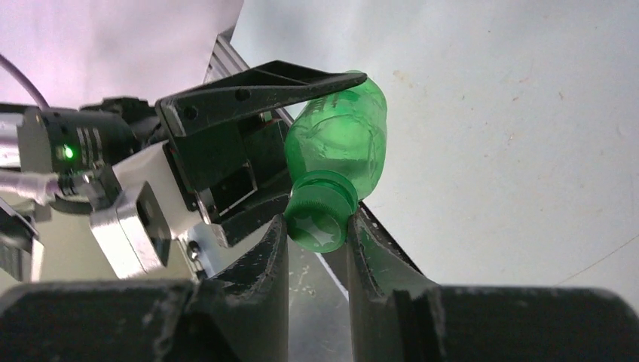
Would you mind estimating how wide the green cap is? Don't use digits. Twenty-six millimetres
which is deeper the green cap or the green bottle The green bottle
is the green bottle thinner than 20 millimetres across
True or false? False
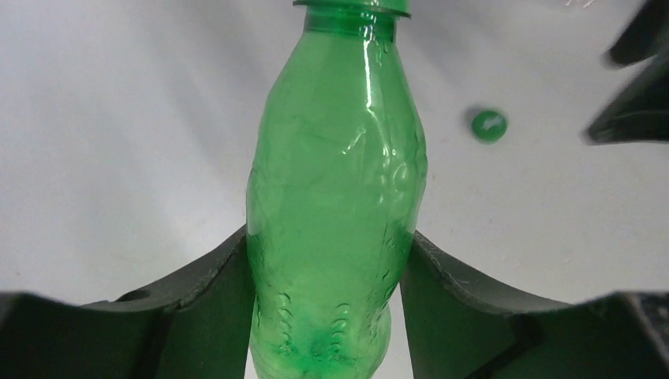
Would you mind estimating how wide the small green cap seen at (488, 124) is? Don't use digits. Thirty millimetres
which is deeper the green bottle or the small green cap seen at (488, 124) The small green cap
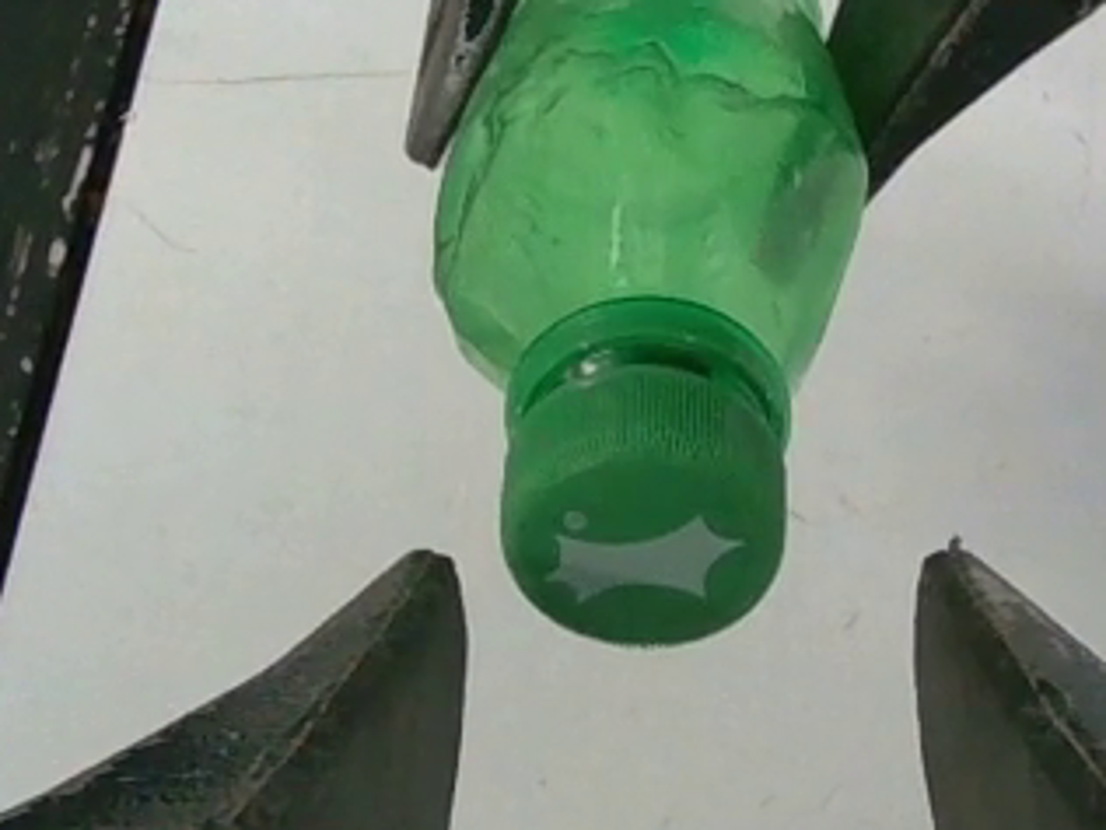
which is deeper the small green cap or the green bottle The green bottle
